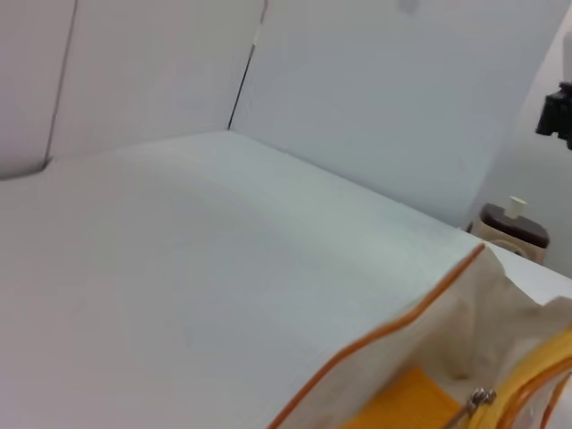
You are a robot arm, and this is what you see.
Is pixel 424,231 at less than 1 m from the camera? Yes or no?
Yes.

Depth to pixel 194,196, please. Measure in m.
About 0.566 m from the camera.

Could you tell me how far apart pixel 408,239 and pixel 311,290 really are? Measure in m.
Just about 0.247 m.

How big is the depth gap between pixel 408,239 and pixel 311,290? Measure in m.
Close to 0.208 m.

Is distance camera to pixel 214,83 smaller than 2 m? Yes or no?
Yes.

Is pixel 96,274 more in the foreground than pixel 96,125? Yes or no?
Yes.

Estimate the true distance between pixel 424,231 and pixel 194,196. Measure in m.
0.318 m

